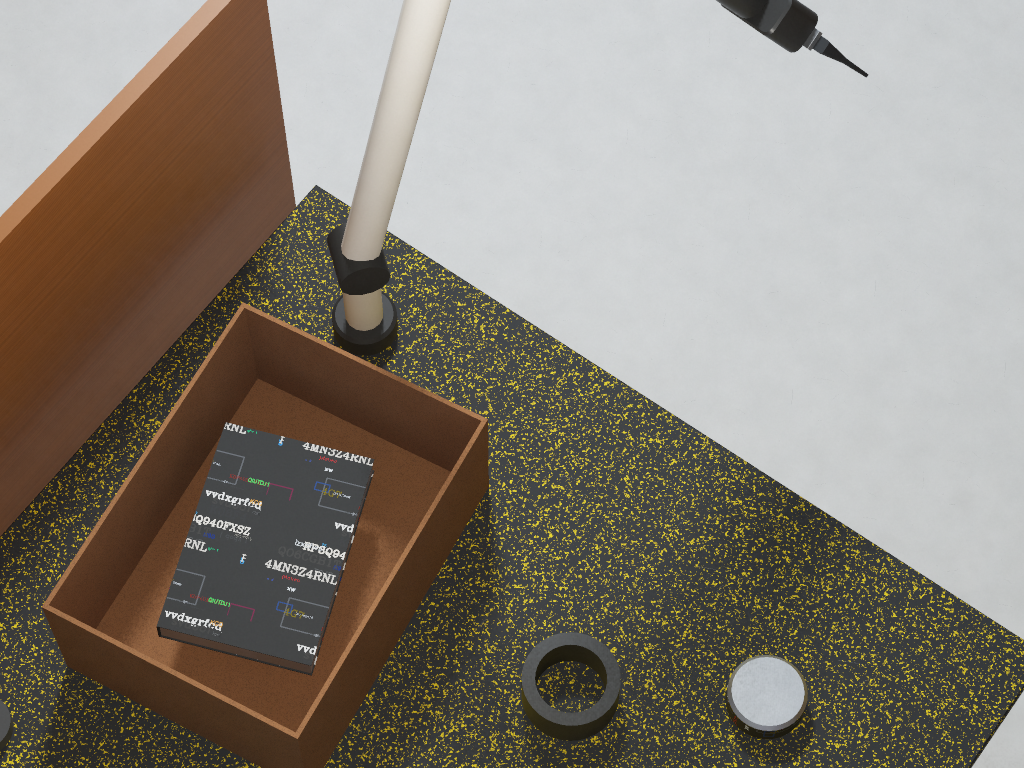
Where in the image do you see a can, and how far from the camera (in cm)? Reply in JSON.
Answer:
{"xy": [766, 697], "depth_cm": 267.8}

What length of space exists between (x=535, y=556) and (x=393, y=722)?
9.63 inches

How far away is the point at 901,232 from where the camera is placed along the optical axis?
372.2 centimetres

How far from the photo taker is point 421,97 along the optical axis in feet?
8.190

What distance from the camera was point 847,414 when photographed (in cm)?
358.6

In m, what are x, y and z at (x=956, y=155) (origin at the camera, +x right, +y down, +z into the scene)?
(0.662, -0.341, 3.782)

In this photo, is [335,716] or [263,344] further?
[263,344]

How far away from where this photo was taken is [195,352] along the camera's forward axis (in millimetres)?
2902

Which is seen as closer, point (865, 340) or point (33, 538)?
point (33, 538)

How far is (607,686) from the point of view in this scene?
8.756 ft

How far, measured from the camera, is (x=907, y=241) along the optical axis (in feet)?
12.187

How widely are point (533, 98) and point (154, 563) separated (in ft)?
4.237

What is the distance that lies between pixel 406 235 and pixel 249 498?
1075 millimetres

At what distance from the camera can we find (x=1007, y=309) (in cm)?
366.4

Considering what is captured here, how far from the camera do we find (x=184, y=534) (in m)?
2.796

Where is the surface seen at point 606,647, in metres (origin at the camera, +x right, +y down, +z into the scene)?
(0.100, 0.279, 2.689)

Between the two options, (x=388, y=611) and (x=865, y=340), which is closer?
(x=388, y=611)

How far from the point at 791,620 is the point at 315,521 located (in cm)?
52.7
